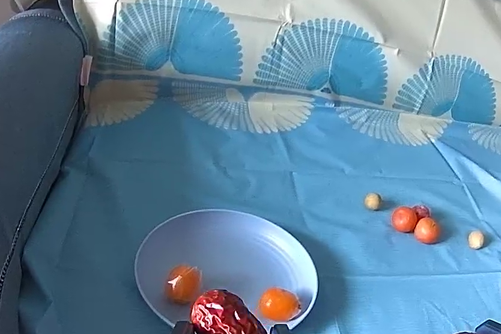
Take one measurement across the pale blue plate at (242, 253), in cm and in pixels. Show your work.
True size ≈ 19.8 cm
Edges: (134, 265), (315, 270)
Size in the image = √((315 − 134)² + (270 − 265)²) = 181 px
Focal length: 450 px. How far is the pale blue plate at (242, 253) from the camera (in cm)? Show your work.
Depth = focal length × true size ÷ size in the image = 450 × 19.8 ÷ 181 = 49.2 cm
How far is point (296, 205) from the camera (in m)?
0.619
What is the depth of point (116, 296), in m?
0.450
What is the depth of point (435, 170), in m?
0.736
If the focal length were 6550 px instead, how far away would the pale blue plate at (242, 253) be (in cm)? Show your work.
Depth = focal length × true size ÷ size in the image = 6550 × 19.8 ÷ 181 = 716.5 cm
